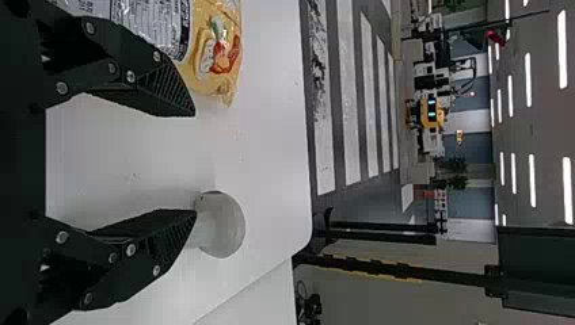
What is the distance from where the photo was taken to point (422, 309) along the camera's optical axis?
1.941 m

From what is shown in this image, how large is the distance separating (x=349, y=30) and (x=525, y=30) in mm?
5886

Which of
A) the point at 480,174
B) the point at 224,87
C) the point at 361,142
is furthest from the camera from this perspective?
the point at 480,174

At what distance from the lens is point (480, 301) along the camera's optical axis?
1.790m

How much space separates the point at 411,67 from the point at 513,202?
5134 mm

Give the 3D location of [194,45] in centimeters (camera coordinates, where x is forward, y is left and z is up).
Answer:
(26.8, 8.9, 10.6)

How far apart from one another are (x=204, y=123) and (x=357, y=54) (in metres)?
3.657

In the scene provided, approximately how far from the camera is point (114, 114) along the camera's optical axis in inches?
10.34

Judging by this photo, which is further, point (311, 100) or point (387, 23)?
point (387, 23)

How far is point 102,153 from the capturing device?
252 millimetres

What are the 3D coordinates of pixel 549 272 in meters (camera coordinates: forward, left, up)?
(1.092, -0.963, -0.418)

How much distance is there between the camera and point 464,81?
11.538m

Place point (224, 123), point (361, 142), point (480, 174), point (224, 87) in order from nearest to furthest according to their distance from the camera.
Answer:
point (224, 87) < point (224, 123) < point (361, 142) < point (480, 174)

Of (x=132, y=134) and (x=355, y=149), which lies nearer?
(x=132, y=134)

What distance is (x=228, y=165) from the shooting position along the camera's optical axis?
394 mm

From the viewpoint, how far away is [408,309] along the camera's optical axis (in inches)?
77.97

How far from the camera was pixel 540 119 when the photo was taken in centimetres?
595.0

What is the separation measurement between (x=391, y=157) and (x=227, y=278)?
17.180ft

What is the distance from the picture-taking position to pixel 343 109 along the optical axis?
3.127m

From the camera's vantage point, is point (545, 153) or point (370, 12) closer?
point (370, 12)

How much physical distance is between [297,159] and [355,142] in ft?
9.757

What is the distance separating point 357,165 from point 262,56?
3.124 meters

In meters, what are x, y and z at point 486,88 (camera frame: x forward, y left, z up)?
(11.544, -7.667, 2.876)
